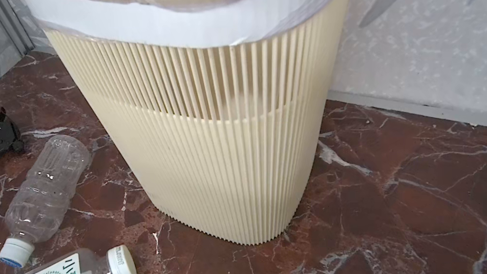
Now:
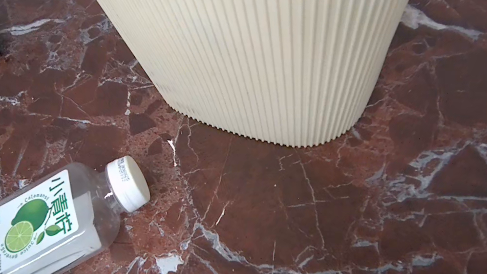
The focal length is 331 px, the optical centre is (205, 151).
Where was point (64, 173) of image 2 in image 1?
[75, 256]
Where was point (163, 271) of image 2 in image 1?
out of view
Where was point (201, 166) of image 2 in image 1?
[177, 255]
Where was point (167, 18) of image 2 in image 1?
[160, 164]
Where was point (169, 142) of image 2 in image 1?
[154, 234]
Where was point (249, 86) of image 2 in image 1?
[210, 204]
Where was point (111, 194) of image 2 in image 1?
[109, 273]
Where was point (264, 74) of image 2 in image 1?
[219, 199]
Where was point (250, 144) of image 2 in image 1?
[213, 240]
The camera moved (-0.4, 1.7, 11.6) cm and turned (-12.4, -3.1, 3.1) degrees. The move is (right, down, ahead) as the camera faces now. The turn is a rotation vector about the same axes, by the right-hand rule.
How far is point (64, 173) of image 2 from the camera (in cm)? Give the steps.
Same point in image 1: (75, 256)
Lens distortion: small, but non-square pixels can throw off triangulation
Depth ≈ 26.1 cm
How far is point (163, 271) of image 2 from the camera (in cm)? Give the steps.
Same point in image 1: out of view, so can't triangulate
Depth ≈ 25.1 cm
